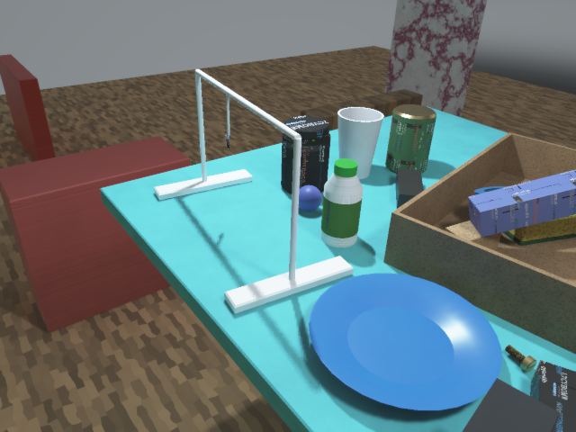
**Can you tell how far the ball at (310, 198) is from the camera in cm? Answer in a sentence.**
From the viewpoint of this photo, the ball at (310, 198) is 70.1cm away.

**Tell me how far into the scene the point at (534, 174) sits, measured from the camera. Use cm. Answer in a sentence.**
The distance between the camera and the point at (534, 174) comes out to 83.2cm.

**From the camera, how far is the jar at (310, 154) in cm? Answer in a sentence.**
The jar at (310, 154) sits 72.3cm from the camera.

